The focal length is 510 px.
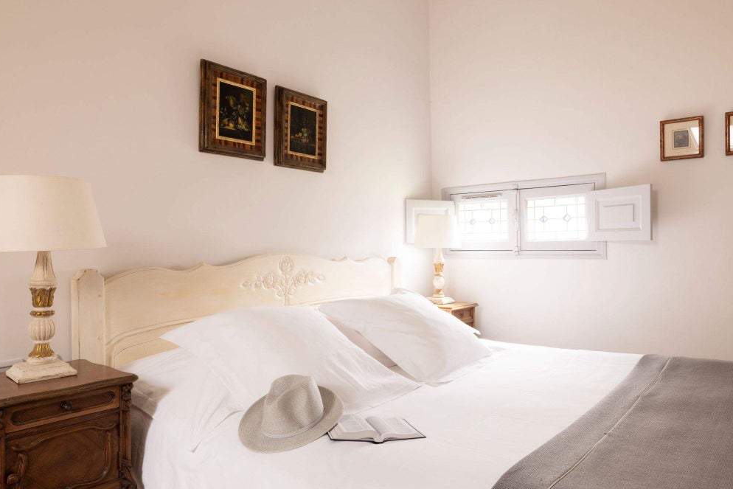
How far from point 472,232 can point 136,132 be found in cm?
260

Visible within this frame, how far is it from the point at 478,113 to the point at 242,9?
6.57ft

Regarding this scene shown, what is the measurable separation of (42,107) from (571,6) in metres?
3.30

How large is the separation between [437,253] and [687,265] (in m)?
1.61

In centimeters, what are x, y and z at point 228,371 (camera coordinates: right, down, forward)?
(-49, 46, 182)

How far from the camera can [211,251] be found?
2523 mm

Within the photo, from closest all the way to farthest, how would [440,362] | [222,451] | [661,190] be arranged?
[222,451] → [440,362] → [661,190]

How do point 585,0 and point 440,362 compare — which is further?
point 585,0

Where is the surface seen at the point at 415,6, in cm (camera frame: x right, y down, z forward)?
(39, -192, 408)

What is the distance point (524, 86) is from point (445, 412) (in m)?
2.77

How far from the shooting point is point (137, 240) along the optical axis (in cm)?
224

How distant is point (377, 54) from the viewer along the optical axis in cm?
365

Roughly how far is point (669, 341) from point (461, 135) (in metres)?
2.07

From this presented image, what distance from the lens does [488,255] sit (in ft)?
12.9

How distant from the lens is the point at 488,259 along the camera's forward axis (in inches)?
155

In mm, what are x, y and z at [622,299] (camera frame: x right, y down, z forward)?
(1681, 364, 3326)

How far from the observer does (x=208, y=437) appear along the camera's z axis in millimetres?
1629

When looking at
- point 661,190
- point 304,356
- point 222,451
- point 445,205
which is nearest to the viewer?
point 222,451

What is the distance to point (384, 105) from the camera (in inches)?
145

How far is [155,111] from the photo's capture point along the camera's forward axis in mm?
2320

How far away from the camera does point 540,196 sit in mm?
3671

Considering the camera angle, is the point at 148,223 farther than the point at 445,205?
No

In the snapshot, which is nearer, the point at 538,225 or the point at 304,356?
the point at 304,356
